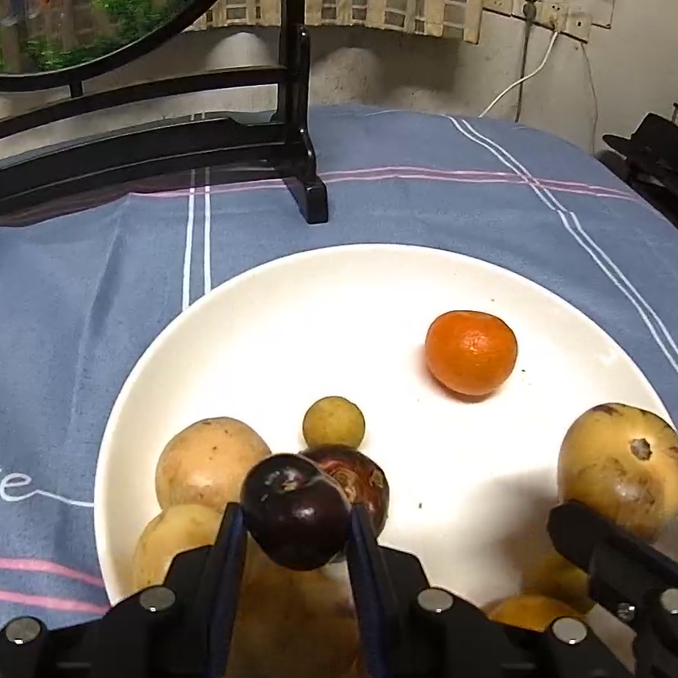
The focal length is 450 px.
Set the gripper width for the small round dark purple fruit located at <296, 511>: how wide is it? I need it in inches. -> Around 1.0 in
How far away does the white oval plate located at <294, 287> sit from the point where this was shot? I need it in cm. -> Around 22.4 cm
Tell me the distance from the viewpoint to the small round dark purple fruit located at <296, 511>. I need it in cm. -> Around 10.6 cm
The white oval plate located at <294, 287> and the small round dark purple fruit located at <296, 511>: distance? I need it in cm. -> Around 14.5 cm
